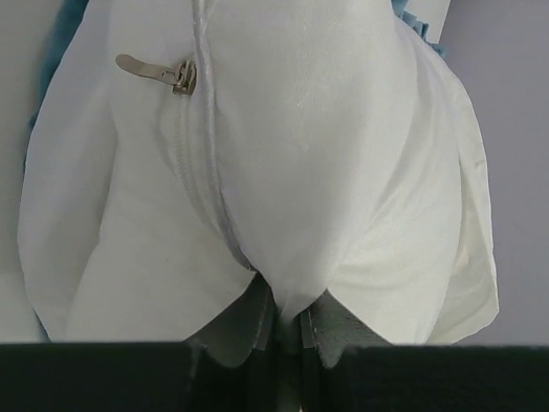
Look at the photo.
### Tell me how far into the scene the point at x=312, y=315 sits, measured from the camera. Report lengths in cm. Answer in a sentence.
Measured from the camera, the point at x=312, y=315 is 9.3 cm away.

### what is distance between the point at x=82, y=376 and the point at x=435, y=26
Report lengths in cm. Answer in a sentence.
The point at x=435, y=26 lies at a distance from the point at x=82, y=376 of about 88.9 cm.

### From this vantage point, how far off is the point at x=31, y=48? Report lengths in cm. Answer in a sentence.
The depth of the point at x=31, y=48 is 21.6 cm.

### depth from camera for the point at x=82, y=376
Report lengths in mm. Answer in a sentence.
Along the camera's viewing axis, the point at x=82, y=376 is 33 mm out.

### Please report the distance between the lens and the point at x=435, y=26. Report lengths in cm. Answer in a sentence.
The distance from the camera to the point at x=435, y=26 is 78.3 cm.

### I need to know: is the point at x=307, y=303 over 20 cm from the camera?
no

